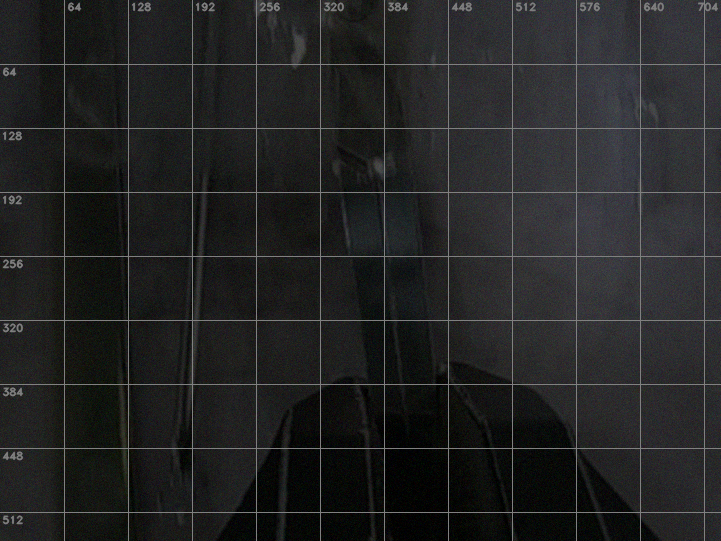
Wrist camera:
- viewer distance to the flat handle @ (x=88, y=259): 4.3 in
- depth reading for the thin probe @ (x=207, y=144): 4.4 in
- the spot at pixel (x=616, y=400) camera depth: 4.4 in
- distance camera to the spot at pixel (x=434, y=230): 4.4 in
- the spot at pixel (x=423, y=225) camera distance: 4.4 in
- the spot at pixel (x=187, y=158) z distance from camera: 4.4 in
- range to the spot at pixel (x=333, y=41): 4.5 in
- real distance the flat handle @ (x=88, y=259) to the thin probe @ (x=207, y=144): 0.8 in
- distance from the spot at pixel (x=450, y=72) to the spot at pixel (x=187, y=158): 1.4 in
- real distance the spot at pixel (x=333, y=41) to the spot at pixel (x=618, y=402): 2.3 in
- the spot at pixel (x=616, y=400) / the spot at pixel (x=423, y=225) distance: 1.3 in
